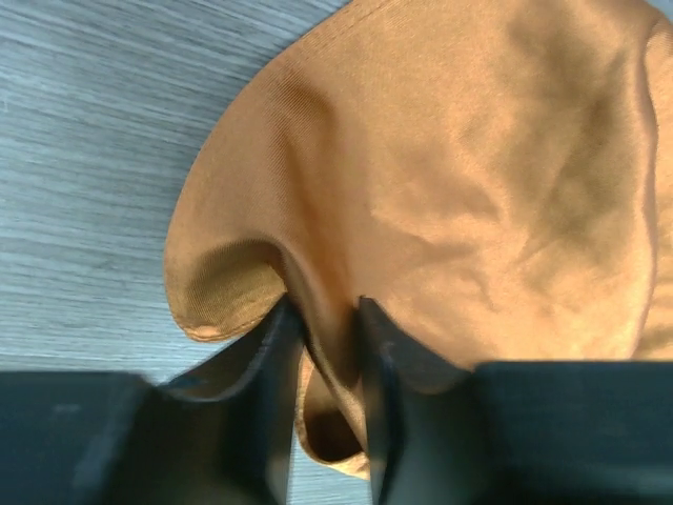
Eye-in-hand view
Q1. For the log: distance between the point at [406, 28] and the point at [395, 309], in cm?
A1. My estimate is 10.4 cm.

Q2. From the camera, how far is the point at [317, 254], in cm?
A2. The camera is 14.5 cm from the point at [317, 254].

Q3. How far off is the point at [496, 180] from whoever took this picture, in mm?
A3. Close to 163 mm.

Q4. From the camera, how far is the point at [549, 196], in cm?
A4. That's 17.3 cm.

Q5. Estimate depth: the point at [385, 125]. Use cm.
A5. Its depth is about 14.3 cm.

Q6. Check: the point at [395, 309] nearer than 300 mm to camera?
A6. Yes.

